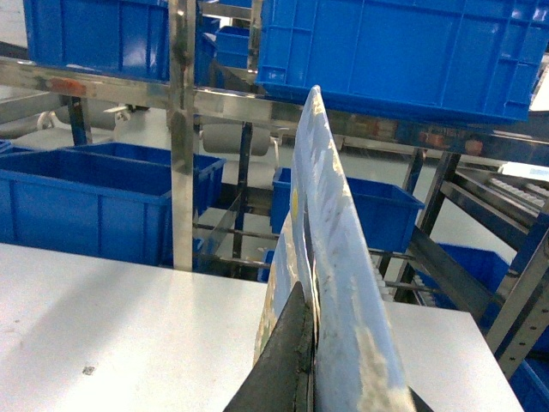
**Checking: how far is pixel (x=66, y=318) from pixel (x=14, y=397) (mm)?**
131 mm

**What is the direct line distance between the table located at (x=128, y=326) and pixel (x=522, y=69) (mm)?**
710 mm

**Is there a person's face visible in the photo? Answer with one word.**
No

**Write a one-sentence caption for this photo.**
A pale, pointed gripper finger reaches over a white surface in front of a metal rack holding blue bins.

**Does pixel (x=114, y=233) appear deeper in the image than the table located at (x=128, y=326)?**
yes

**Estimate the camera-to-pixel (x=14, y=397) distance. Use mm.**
432 mm

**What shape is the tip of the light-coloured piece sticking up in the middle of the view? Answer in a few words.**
Narrow and tapered to a point

